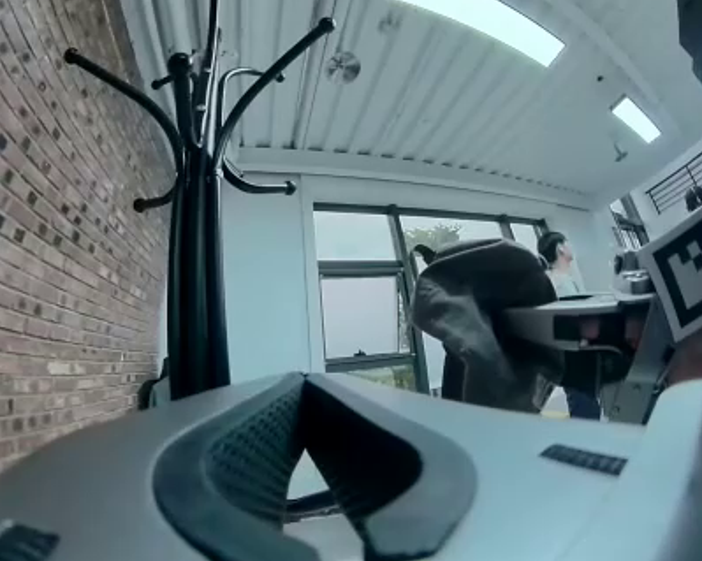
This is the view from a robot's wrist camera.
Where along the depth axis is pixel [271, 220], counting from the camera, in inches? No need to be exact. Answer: 80 in.
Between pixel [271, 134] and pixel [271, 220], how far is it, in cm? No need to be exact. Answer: 77 cm.
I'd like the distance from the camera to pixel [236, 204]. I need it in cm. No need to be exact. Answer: 196 cm.
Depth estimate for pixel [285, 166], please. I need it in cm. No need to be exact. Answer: 211 cm.
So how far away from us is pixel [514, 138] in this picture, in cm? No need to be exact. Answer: 246 cm.
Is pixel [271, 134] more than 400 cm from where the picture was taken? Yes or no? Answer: No.
